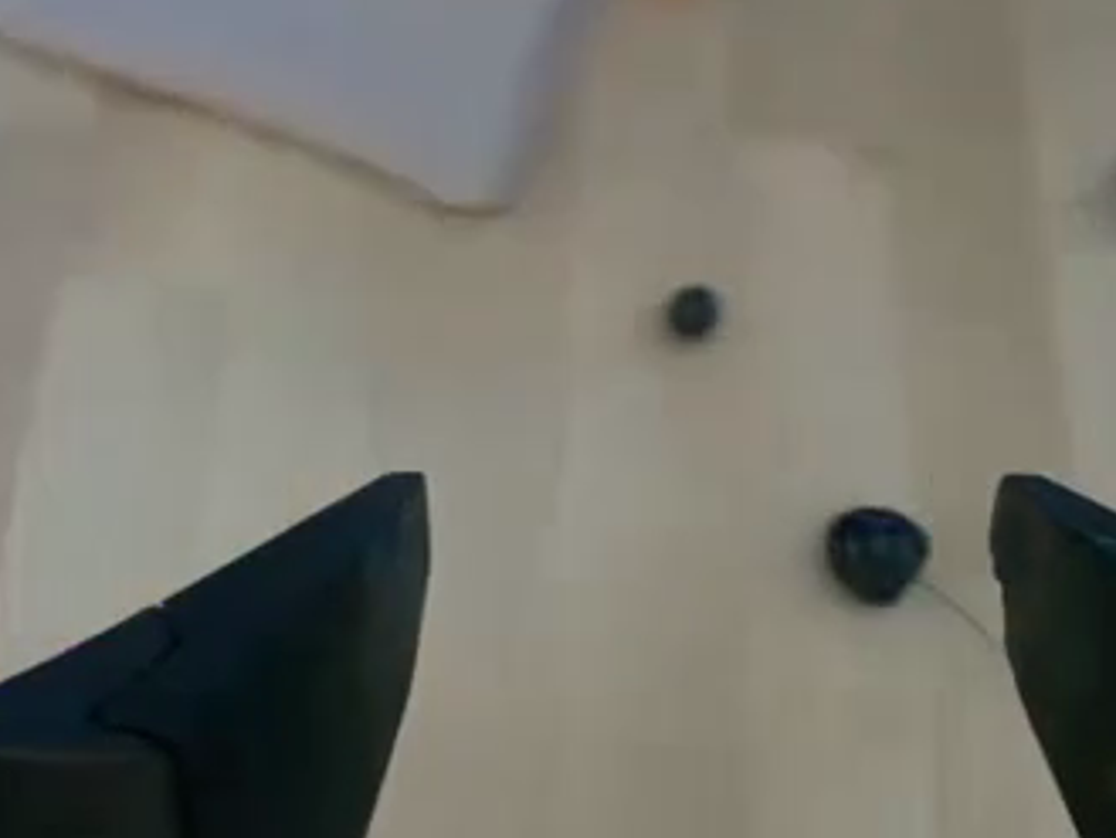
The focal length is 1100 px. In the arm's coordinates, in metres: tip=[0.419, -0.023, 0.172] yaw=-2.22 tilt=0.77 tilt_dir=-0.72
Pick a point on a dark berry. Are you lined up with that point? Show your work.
Dark berry: at (876, 554)
Going straight down, the gripper lands at: (612, 701)
Gap right in the picture ~ 0.067 m
Gap up in the picture ~ 0.036 m
Picture right, in the arm's axes = (cos(yaw), sin(yaw)) = (cos(-2.22), sin(-2.22)) = (-0.605, -0.797)
Picture up, in the arm's axes = (-sin(yaw), cos(yaw)) = (0.797, -0.605)
Move = gap right * picture right + gap up * picture up = 0.067 * (-0.605, -0.797) + 0.036 * (0.797, -0.605) = (-0.012, -0.075) m
New position = tip + move = (0.419, -0.023) + (-0.012, -0.075) = (0.407, -0.098) m
Distance to move = sqrt((-0.012)**2 + (-0.075)**2) = 0.076 m
Lined up (within 0.02 m)? 0.076 >= 0.02, so no
